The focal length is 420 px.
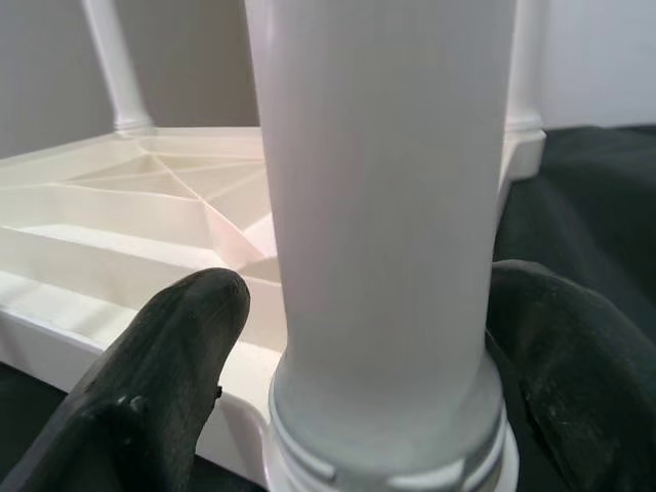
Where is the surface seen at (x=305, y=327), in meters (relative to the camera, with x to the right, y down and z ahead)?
(-0.004, 0.015, 0.070)

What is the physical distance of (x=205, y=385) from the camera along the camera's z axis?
0.07m

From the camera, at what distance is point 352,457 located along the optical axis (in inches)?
2.73

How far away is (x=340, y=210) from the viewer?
5.8 centimetres

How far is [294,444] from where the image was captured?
7.7cm

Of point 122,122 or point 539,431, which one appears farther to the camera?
point 122,122

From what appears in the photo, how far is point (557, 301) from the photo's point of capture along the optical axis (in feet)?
0.22

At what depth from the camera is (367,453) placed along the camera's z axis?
6.9 centimetres

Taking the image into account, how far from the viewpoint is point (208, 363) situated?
7.4 cm

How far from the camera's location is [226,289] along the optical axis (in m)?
0.09

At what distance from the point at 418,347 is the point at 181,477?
0.138 ft

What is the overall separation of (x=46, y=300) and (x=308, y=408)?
215 mm

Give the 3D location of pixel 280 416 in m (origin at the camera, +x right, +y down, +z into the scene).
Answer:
(-0.010, 0.035, 0.082)

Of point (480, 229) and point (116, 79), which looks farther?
point (116, 79)

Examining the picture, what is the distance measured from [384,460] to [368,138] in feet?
0.17

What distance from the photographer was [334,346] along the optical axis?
0.220 feet

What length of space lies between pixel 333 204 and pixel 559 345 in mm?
43

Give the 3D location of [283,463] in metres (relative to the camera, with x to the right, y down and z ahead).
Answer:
(-0.009, 0.044, 0.082)

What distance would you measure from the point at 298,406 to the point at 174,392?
2.5cm

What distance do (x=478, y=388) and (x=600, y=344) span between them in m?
0.02
